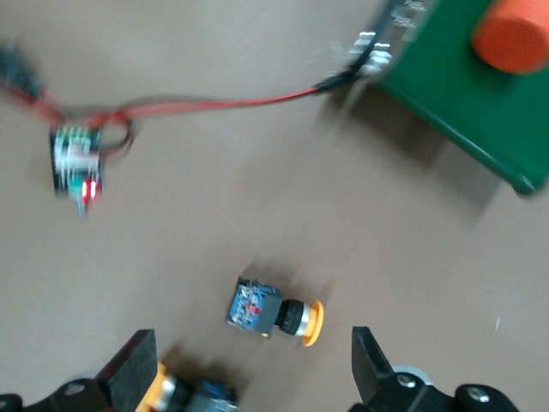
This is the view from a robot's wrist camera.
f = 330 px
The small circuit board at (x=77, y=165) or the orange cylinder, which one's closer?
The orange cylinder.

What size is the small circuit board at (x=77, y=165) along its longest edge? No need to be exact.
71 mm.

